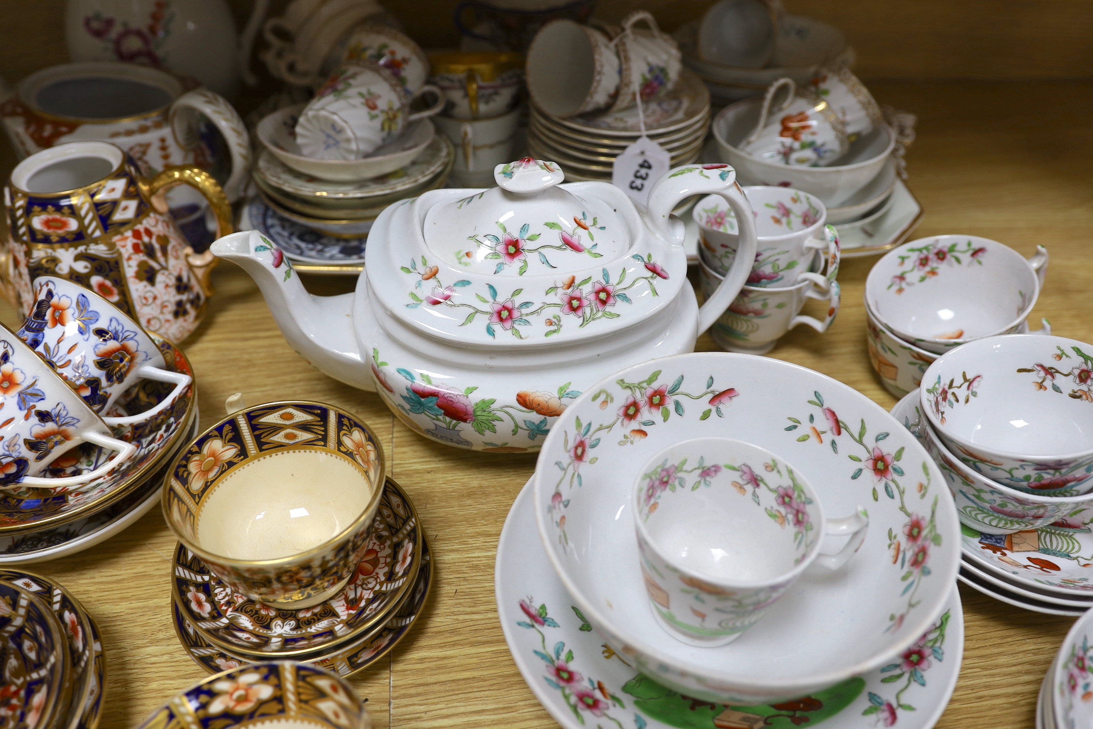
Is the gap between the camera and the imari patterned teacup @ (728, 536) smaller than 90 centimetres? Yep
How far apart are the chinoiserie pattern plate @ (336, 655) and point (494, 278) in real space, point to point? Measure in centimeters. 18.1
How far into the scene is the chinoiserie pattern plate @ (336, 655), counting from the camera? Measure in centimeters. 42.0
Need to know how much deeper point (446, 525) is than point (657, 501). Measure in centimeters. 6.5
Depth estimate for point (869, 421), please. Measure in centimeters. 42.5
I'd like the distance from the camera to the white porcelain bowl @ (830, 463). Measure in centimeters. 44.0
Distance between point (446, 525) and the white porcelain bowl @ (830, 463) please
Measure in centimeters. 19.2
